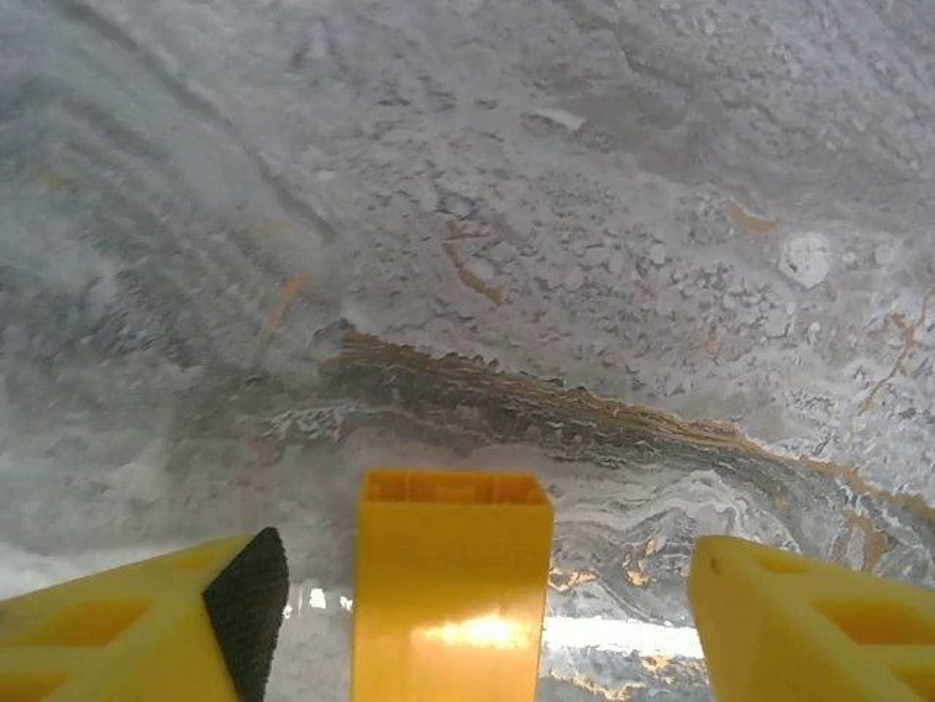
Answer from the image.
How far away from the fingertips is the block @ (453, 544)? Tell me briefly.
Right now, the block @ (453, 544) is 0.7 cm from the gripper tips.

